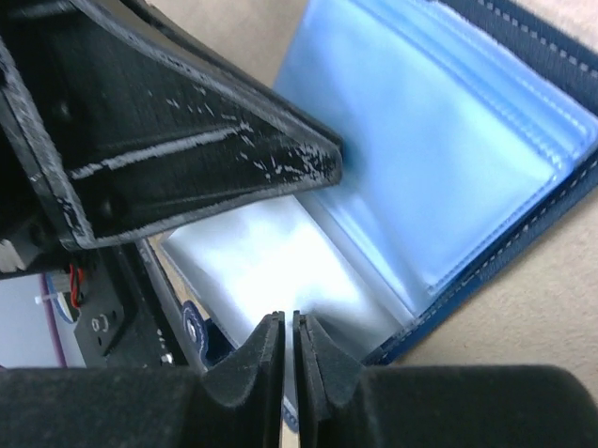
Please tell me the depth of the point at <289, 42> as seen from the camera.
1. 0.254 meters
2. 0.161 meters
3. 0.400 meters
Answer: 2
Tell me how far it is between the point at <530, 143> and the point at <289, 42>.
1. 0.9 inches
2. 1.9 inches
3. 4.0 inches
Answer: 3
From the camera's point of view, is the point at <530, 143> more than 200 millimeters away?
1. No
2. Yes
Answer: 1
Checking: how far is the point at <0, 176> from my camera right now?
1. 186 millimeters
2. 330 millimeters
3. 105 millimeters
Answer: 3
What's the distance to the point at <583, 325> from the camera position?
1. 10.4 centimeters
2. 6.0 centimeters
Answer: 1
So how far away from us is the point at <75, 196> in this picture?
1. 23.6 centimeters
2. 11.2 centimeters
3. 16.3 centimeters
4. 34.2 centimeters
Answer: 2
